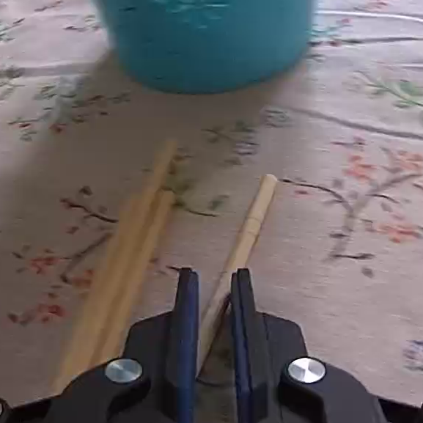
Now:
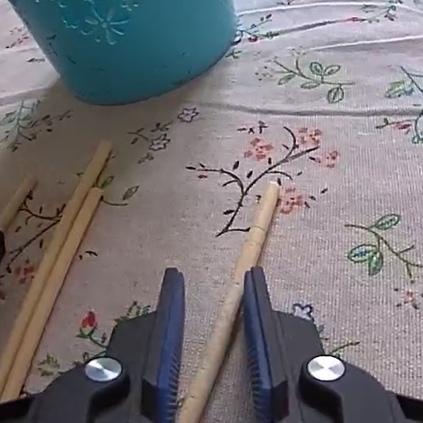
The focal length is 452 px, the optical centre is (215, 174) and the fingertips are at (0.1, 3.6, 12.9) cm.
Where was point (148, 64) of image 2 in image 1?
[231, 55]
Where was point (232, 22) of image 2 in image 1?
[311, 21]
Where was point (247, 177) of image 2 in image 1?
[351, 197]
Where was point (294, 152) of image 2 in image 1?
[397, 176]
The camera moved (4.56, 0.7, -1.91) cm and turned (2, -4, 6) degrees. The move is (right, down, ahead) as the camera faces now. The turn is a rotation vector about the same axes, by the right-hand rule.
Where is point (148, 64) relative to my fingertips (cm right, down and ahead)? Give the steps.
Match in image 1: (231, 55)
Lens distortion: small
Without the rotation = (231, 55) rotated by (-2, 4, -6) degrees = (251, 69)
Parallax in x = 251 - 148 = 103 px
Pixels from centre = 251 - 215 = 36 px
Depth = (focal length * move right - pixels from centre * move ahead) / parallax = (452 * 4.56 - 36 * (-1.91)) / 103 = (2061.12 - (-68.76)) / 103 = 2129.88 / 103 = 20.7 cm
Right of the camera: about -3.2 cm
Down from the camera: about -5.2 cm
Offset = (right, down, depth) - fingertips = (-3.2, -5.2, 20.7) - (0.1, 3.6, 12.9) = (-3.3, -8.8, 7.8) cm
Between the fingers? no
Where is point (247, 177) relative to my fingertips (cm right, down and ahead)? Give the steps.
Match in image 1: (351, 197)
Lens distortion: small
Without the rotation = (351, 197) rotated by (-2, 4, -6) degrees = (389, 197)
Parallax in x = 389 - 247 = 142 px
Pixels from centre = 389 - 215 = 174 px
Depth = (focal length * move right - pixels from centre * move ahead) / parallax = (452 * 4.56 - 174 * (-1.91)) / 142 = (2061.12 - (-332.34)) / 142 = 2393.46 / 142 = 16.9 cm
Right of the camera = (x - centre x) * depth / focal length = (247 - 215) * 16.9 / 452 = 1.2 cm
Down from the camera = (y - centre y) * depth / focal length = (177 - 174) * 16.9 / 452 = 0.1 cm
Offset = (right, down, depth) - fingertips = (1.2, 0.1, 16.9) - (0.1, 3.6, 12.9) = (1.1, -3.5, 4.0) cm
Between the fingers? no
